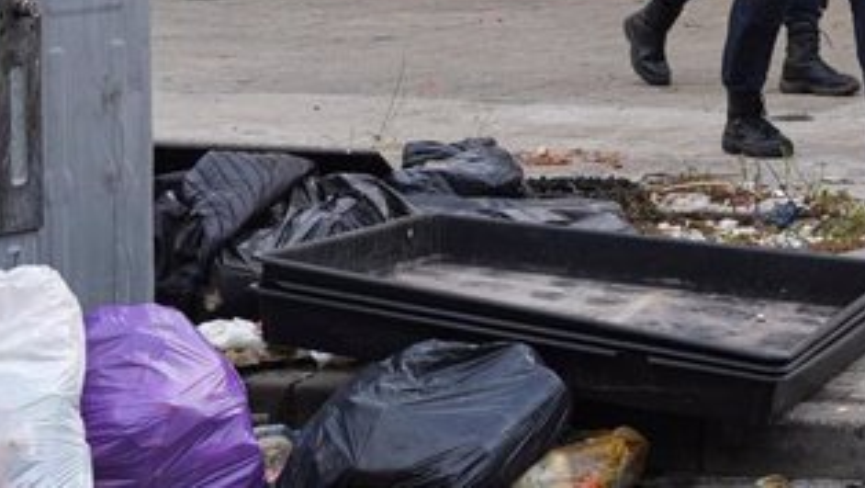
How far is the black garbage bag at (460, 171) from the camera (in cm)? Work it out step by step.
Endpoints: (393, 176), (525, 177)
Physical size ≈ 35.0 cm
Size in pixels = √((525 - 393)² + (177 - 176)²) = 132 px
Focal length ≈ 5530 px
Depth = focal length × physical size / size in pixels = 5530 × 35.0 / 132 = 1466.3 cm
